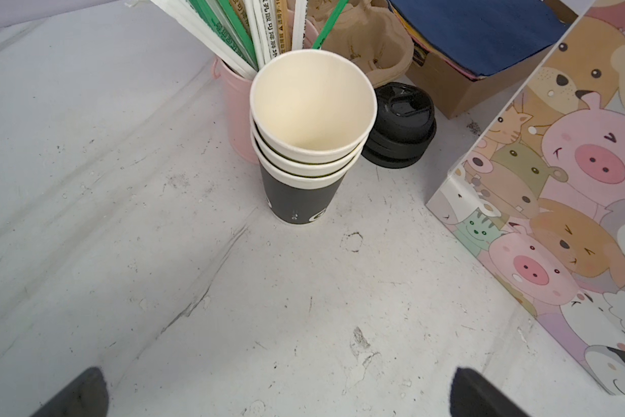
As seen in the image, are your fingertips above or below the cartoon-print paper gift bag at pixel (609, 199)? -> Below
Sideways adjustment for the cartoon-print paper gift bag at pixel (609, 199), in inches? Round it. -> Right: 8 in
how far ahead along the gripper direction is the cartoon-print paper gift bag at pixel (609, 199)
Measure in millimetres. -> About 124 mm
